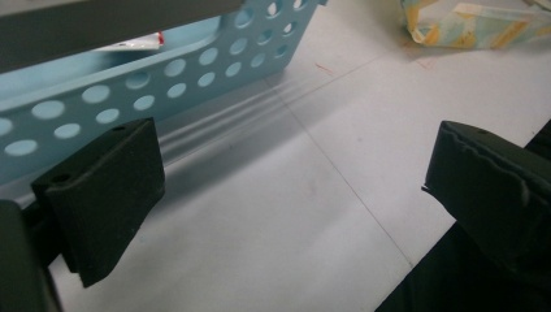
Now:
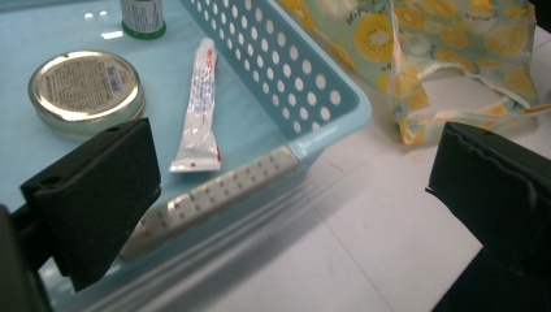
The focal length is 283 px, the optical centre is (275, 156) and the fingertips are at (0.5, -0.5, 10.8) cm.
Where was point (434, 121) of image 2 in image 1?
[452, 16]
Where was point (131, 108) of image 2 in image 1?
out of view
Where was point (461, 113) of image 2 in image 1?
[487, 11]
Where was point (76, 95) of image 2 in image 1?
out of view
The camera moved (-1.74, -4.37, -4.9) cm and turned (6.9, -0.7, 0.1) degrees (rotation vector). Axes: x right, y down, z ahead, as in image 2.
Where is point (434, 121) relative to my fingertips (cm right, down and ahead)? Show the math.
In image 1: (452, 16)
Lens distortion: small
With the camera's turn undone = (452, 16) rotated by (-6.9, 0.7, -0.1) degrees = (448, 55)
Parallax in y = 55 − 121 = -66 px
Pixels from centre = 55 − 156 = -101 px
Depth = (focal length × move down − pixels from centre × move ahead) / parallax = (283 × (-4.37) − (-101) × (-4.9)) / (-66) = (-1236.71 − 494.9) / (-66) = -1731.61 / (-66) = 26.2 cm
Right of the camera ≈ 14.9 cm
Down from the camera ≈ -3.3 cm
From the fingertips = (right, down, depth) − fingertips = (14.9, -3.3, 26.2) − (0.5, -0.5, 10.8) = (14.4, -2.8, 15.4) cm
Is that point where the fingertips would close? no
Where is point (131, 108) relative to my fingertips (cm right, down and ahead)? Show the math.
In image 1: out of view, so can't triangulate
Estimated depth ≈ 20.1 cm
Right of the camera = (x − centre x) × depth / focal length = (131 − 275) × 20.1 / 283 = -10.2 cm
Down from the camera = (y − centre y) × depth / focal length = (108 − 156) × 20.1 / 283 = -3.4 cm
From the fingertips = (right, down, depth) − fingertips = (-10.2, -3.4, 20.1) − (0.5, -0.5, 10.8) = (-10.7, -2.9, 9.3) cm
Is that point where the fingertips would close? no
